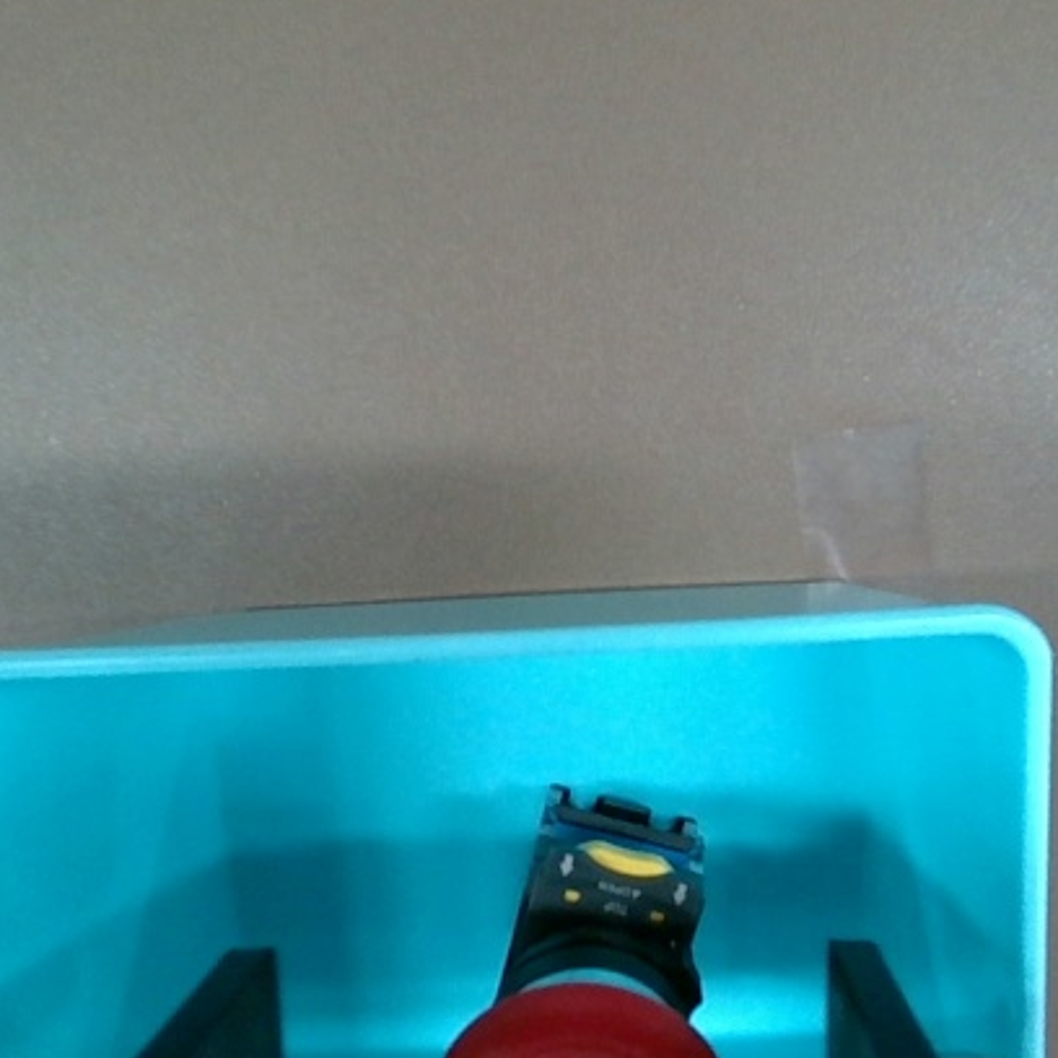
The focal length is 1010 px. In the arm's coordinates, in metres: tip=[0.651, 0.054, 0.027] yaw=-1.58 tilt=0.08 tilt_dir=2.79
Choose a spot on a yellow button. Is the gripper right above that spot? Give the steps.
Yellow button: pixel (615, 857)
Spot straight below the gripper: (557, 974)
Gap right in the picture: about 0.010 m
Gap up in the picture: about 0.021 m
Picture right, in the arm's axes = (cos(yaw), sin(yaw)) = (cos(-1.58), sin(-1.58)) = (-0.009, -1.000)
Picture up, in the arm's axes = (-sin(yaw), cos(yaw)) = (1.000, -0.009)
Move = gap right * picture right + gap up * picture up = 0.010 * (-0.009, -1.000) + 0.021 * (1.000, -0.009) = (0.021, -0.010) m
Target = tip + move = (0.651, 0.054) + (0.021, -0.010) = (0.672, 0.044) m
Distance to move = sqrt(0.021^2 + (-0.010)^2) = 0.023 m
Lined up (within 0.02 m)? 0.023 >= 0.02, so no
